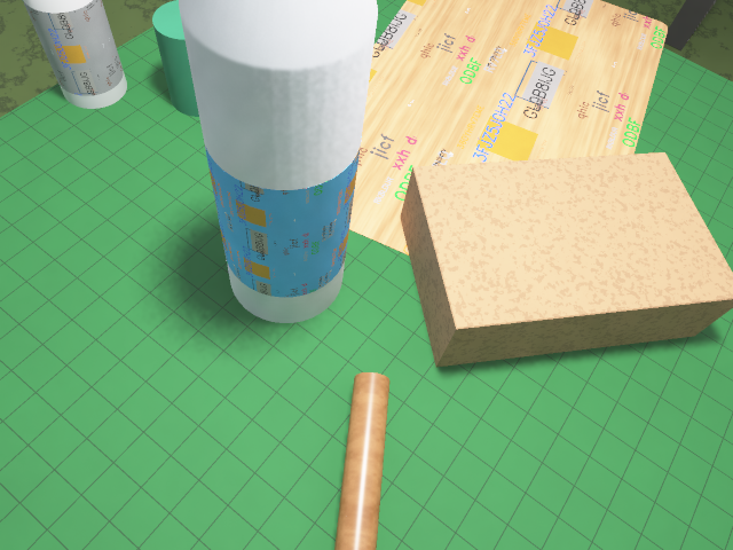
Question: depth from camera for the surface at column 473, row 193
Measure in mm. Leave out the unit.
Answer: 434

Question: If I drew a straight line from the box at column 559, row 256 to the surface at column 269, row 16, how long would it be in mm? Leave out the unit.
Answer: 268

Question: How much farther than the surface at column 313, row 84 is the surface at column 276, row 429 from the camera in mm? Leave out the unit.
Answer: 145

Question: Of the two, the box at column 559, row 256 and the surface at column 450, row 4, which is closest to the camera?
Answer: box at column 559, row 256

